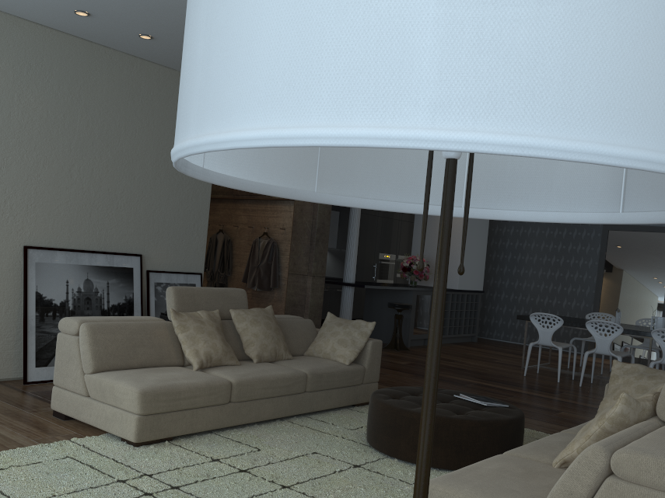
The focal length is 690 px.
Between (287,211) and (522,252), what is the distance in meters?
5.66

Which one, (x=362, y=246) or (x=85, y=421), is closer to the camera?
(x=85, y=421)

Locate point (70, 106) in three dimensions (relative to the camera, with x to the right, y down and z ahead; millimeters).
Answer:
(-2293, -1245, 6009)

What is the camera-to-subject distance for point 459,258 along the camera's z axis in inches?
463

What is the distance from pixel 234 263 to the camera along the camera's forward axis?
9743 mm

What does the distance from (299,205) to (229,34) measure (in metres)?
8.27

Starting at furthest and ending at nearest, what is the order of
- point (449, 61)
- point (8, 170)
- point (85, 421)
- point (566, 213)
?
point (8, 170) > point (85, 421) > point (566, 213) > point (449, 61)

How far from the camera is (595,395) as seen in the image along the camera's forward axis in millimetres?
7774

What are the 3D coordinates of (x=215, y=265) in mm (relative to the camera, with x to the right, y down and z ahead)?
(-1687, 236, 9933)

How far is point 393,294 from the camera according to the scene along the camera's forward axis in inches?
430

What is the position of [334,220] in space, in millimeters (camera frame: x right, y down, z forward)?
(43, -553, 13293)

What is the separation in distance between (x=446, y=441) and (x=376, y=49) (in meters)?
3.97

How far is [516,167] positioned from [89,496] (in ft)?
9.46

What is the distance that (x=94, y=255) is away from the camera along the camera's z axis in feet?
20.5

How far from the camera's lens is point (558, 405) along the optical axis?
6.93 metres

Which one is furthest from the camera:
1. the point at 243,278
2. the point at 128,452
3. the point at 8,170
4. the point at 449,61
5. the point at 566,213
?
the point at 243,278

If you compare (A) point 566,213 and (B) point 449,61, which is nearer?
(B) point 449,61

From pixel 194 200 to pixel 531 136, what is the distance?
22.4 ft

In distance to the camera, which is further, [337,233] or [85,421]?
[337,233]

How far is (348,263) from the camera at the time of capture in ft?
33.0

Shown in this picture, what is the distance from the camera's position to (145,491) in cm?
341

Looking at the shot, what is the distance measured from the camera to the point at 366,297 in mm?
11240

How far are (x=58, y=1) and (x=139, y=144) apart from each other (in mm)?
1684
